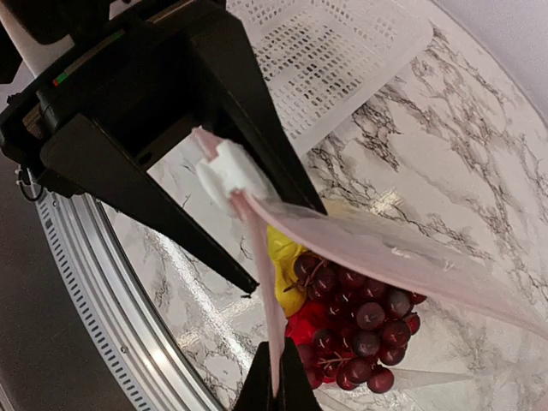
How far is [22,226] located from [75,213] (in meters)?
0.156

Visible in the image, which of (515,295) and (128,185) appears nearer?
(128,185)

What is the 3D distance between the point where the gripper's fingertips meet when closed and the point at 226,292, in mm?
290

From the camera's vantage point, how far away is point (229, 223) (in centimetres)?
38.7

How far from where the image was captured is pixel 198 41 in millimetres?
81

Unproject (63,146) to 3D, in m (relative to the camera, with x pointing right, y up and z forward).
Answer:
(-0.058, 0.016, 0.069)

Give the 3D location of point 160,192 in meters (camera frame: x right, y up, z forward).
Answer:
(-0.031, 0.003, 0.082)

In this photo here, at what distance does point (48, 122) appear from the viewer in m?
0.073

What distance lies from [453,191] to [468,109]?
0.145 metres

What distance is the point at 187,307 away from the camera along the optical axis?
37.3 cm

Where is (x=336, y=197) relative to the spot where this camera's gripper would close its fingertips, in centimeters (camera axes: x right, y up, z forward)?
(9.0, 5.9, 28.4)

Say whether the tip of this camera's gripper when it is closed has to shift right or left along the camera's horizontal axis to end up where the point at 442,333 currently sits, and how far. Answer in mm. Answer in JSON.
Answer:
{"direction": "right", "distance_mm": 237}

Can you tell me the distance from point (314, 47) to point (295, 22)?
2.62 inches

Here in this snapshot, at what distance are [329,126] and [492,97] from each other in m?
0.307

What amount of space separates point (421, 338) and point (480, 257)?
0.141 meters

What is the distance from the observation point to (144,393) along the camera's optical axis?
13.97 inches

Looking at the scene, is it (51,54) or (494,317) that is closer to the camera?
(51,54)

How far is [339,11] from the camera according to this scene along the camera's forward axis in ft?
1.407

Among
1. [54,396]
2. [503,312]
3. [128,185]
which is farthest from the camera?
[54,396]

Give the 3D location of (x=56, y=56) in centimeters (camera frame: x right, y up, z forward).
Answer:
(-8.3, 5.8, 8.6)

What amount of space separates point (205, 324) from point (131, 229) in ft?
0.566

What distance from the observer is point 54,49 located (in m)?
0.084

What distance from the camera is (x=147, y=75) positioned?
86 mm

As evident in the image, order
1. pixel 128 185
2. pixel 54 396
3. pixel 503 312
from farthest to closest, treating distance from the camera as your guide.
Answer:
pixel 54 396 → pixel 503 312 → pixel 128 185

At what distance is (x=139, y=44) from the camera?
0.078 meters

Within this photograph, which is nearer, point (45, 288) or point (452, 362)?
point (452, 362)

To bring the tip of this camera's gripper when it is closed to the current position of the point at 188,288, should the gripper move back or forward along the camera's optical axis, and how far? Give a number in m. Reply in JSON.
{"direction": "forward", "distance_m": 0.284}
